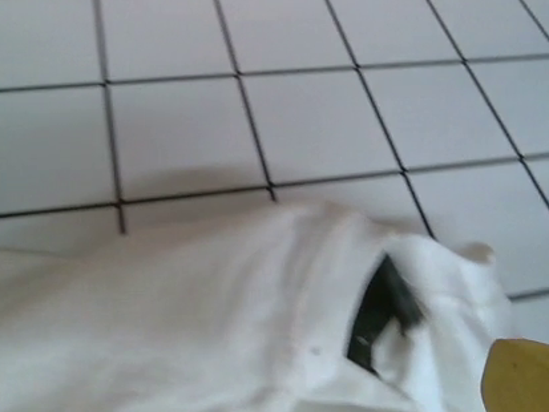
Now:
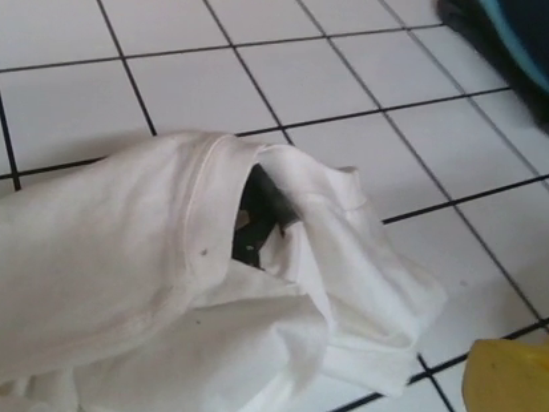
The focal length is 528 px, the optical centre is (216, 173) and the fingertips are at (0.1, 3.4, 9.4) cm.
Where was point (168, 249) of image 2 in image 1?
[276, 340]
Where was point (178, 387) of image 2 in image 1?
out of view
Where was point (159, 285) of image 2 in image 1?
[263, 382]
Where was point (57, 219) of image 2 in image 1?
[161, 289]
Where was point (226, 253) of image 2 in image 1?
[339, 351]
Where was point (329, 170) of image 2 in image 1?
[463, 263]
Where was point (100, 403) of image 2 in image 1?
out of view
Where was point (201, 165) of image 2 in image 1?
[321, 247]
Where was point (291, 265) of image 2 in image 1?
[410, 376]
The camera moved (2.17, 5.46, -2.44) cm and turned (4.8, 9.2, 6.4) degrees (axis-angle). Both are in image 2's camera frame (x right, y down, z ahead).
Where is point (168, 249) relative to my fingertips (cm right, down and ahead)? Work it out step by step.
In image 1: (276, 340)
Lens distortion: small
With the camera's turn undone = (276, 340) rotated by (-4.8, -9.2, -6.4) degrees = (213, 385)
Parallax in y = 385 - 249 = 136 px
Pixels from centre = 385 - 173 = 212 px
Depth = (focal length * move down - pixels from centre * move ahead) / parallax = (528 * 5.46 - 212 * (-2.44)) / 136 = (2882.88 - (-517.28)) / 136 = 3400.16 / 136 = 25.0 cm
Right of the camera = (x - centre x) * depth / focal length = (168 - 216) * 25.0 / 528 = -2.3 cm
Down from the camera = (y - centre y) * depth / focal length = (249 - 173) * 25.0 / 528 = 3.6 cm
Offset = (right, down, depth) - fingertips = (-2.3, 3.6, 25.0) - (0.1, 3.4, 9.4) = (-2.4, 0.2, 15.6) cm
Would the fingertips close on that exact spot? no
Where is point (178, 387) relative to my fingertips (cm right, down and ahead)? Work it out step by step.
In image 1: out of view, so can't triangulate
Depth: about 22.1 cm
Right of the camera = (x - centre x) * depth / focal length = (178 - 216) * 22.1 / 528 = -1.6 cm
Down from the camera = (y - centre y) * depth / focal length = (387 - 173) * 22.1 / 528 = 9.0 cm
Offset = (right, down, depth) - fingertips = (-1.6, 9.0, 22.1) - (0.1, 3.4, 9.4) = (-1.7, 5.6, 12.7) cm
Would the fingertips close on that exact spot? no
